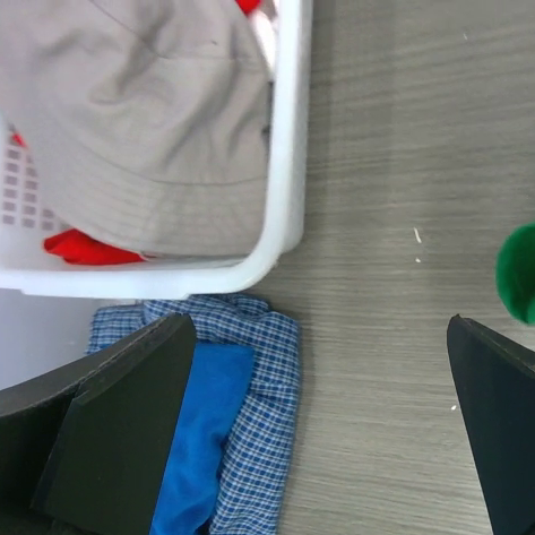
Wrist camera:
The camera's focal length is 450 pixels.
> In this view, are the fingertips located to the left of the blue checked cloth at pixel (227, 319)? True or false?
false
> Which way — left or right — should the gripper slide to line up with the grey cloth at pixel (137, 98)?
left
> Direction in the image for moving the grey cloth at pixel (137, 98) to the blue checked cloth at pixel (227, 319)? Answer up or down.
down
